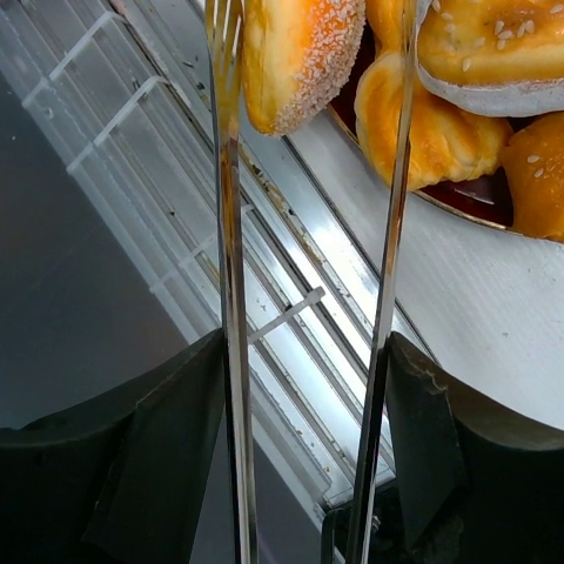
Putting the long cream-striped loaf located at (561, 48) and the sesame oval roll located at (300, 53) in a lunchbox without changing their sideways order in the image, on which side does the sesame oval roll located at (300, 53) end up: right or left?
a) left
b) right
a
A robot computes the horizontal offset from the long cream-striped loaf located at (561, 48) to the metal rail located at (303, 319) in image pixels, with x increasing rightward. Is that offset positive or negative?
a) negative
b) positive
a
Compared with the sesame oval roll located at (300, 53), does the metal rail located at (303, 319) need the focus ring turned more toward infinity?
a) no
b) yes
b
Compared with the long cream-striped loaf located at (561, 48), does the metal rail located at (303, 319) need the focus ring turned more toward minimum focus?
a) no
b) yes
a
